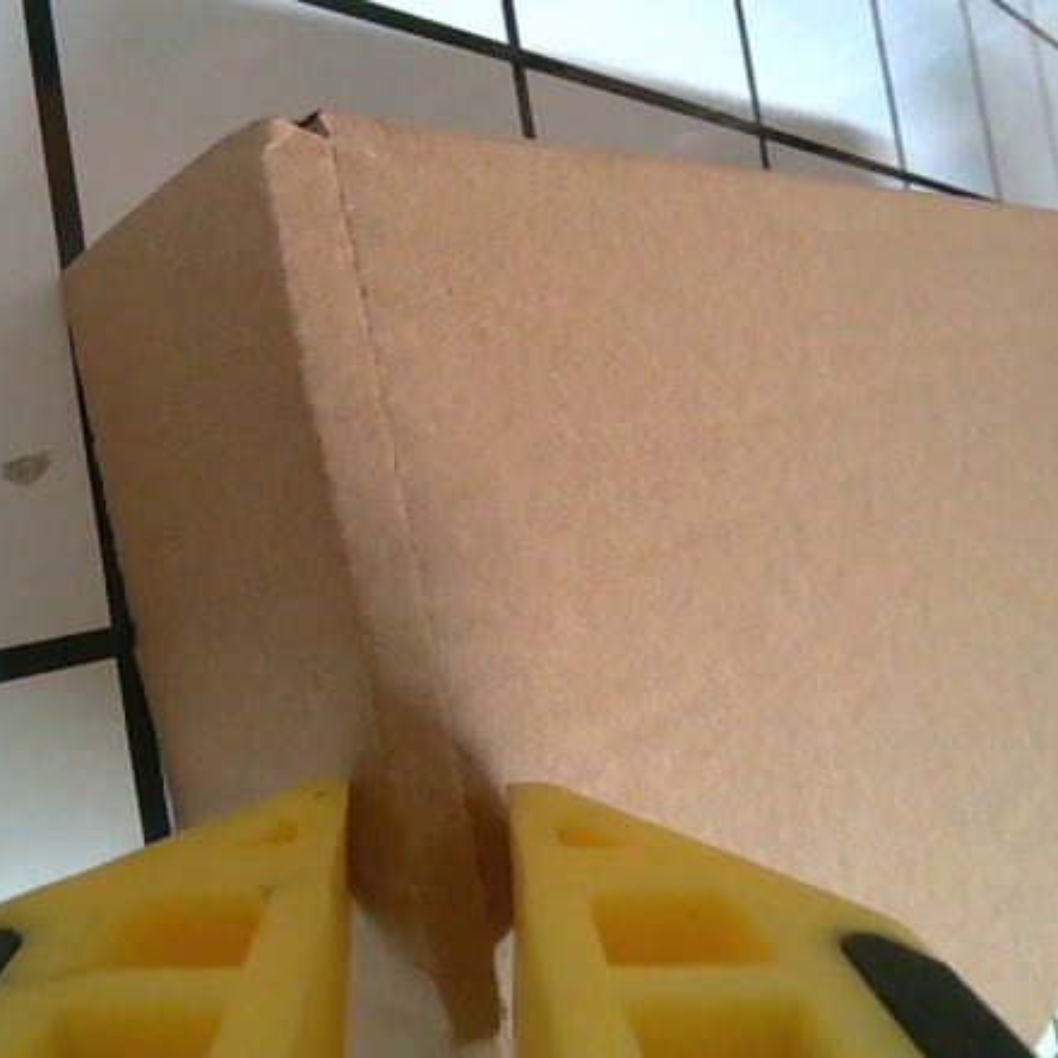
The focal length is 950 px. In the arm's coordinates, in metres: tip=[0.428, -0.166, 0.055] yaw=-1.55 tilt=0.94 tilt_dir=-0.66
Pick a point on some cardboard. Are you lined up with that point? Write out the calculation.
Cardboard: at (693, 494)
Where the gripper would land, going straight down: (423, 832)
Gap right in the image ≈ 0.042 m
Gap up in the image ≈ 0.039 m
Image right, in the arm's axes = (cos(yaw), sin(yaw)) = (cos(-1.55), sin(-1.55)) = (0.021, -1.000)
Image up, in the arm's axes = (-sin(yaw), cos(yaw)) = (1.000, 0.021)
Move = gap right × image right + gap up × image up = 0.042 × (0.021, -1.000) + 0.039 × (1.000, 0.021) = (0.040, -0.041) m
New position = tip + move = (0.428, -0.166) + (0.040, -0.041) = (0.468, -0.207) m
Distance to move = √(0.040² + (-0.041)²) = 0.057 m
Lined up (within 0.02 m)? 0.057 ≥ 0.02, so no
